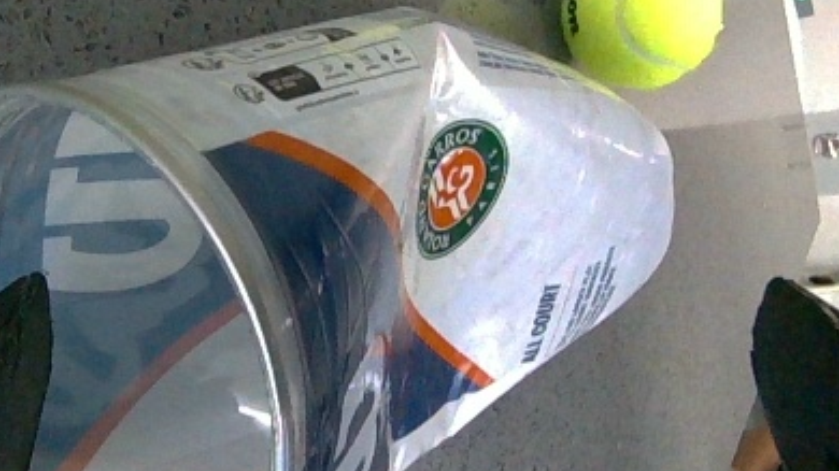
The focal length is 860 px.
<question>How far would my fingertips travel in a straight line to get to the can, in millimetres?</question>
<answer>14 millimetres</answer>
